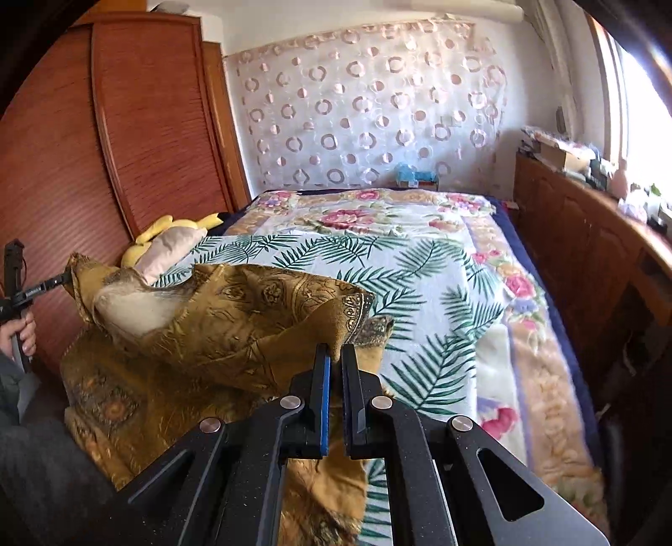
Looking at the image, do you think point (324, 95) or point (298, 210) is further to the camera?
point (324, 95)

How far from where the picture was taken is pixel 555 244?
1.084 metres

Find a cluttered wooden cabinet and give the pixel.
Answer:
(588, 235)

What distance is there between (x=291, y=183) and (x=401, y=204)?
128.3 centimetres

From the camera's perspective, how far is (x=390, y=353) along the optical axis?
244 mm

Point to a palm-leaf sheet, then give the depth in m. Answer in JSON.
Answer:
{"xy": [420, 286], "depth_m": 0.314}

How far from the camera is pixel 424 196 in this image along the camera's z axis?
4.232ft

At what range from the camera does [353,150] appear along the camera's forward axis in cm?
187.1

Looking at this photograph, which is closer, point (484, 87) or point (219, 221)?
point (219, 221)

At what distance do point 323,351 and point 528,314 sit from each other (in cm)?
65.0

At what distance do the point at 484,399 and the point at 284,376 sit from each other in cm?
43.6

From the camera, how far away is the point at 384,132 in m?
1.729

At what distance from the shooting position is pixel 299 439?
65 mm

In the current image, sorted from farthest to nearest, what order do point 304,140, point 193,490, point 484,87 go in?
point 304,140 → point 484,87 → point 193,490

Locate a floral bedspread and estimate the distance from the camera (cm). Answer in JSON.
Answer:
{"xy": [525, 336], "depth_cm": 47.9}

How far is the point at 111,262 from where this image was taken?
76.1 centimetres

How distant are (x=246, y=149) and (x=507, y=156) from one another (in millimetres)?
2221

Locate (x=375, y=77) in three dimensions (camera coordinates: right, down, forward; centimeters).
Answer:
(29.9, -156.4, 146.1)

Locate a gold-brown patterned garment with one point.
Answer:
(219,319)

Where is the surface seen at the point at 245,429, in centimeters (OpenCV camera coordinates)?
(-2.8, 4.4, 6.8)

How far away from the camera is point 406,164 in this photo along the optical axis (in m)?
1.834
